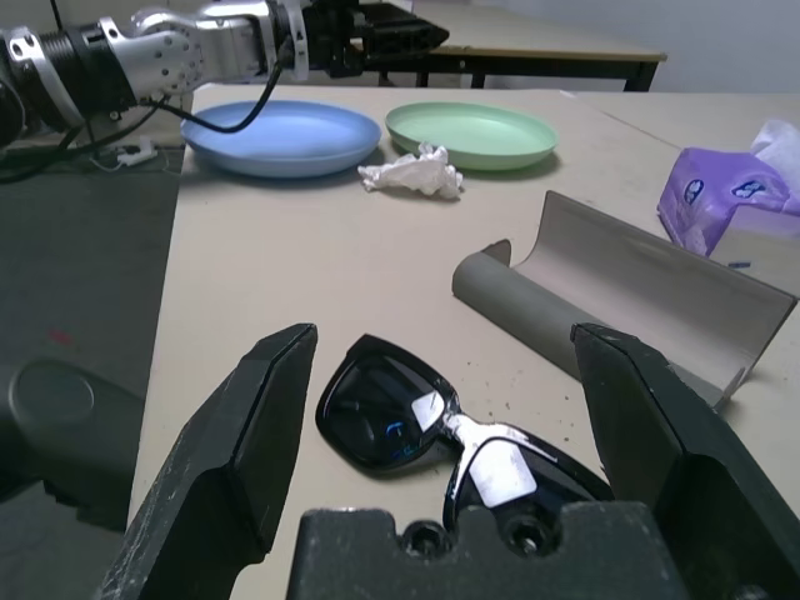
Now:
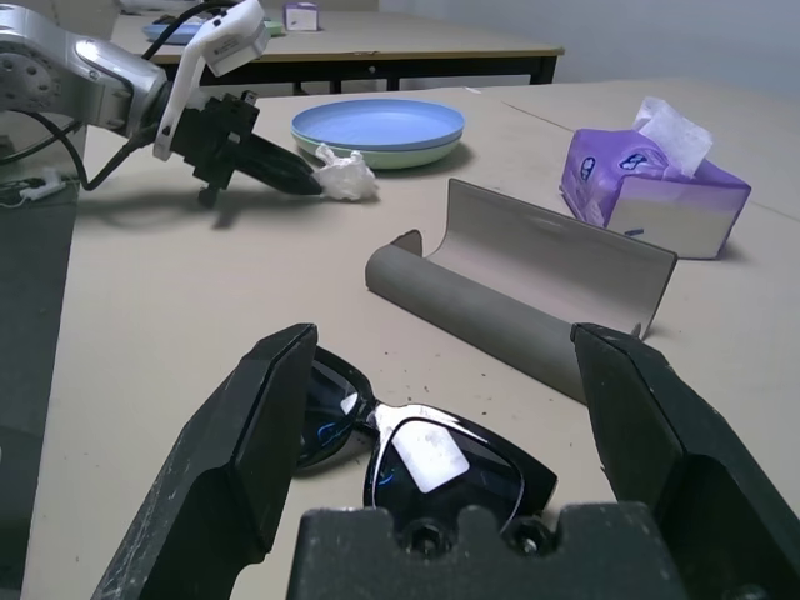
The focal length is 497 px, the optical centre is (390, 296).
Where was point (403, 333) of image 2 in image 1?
[486, 344]
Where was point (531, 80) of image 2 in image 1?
[626, 86]
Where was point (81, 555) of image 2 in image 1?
hidden
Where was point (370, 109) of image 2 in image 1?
[462, 108]
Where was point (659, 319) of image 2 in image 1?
[764, 364]
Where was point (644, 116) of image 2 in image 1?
[764, 140]
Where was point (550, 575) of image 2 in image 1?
on the gripper
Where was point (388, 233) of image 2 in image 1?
[474, 238]
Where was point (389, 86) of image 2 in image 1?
[475, 82]
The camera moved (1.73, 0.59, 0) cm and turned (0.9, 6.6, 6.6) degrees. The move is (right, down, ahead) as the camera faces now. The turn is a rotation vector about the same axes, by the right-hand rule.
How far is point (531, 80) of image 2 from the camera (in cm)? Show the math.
Same point in image 1: (626, 86)
Lens distortion: small
With the camera's turn undone = (626, 86) rotated by (-0.9, -6.6, -6.6) degrees = (535, 83)
Parallax in x = 535 - 531 = 4 px, too small to triangulate
Estimated depth: about 147.0 cm
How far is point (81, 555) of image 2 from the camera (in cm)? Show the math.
Same point in image 1: hidden, so can't triangulate
Estimated depth: about 16.1 cm
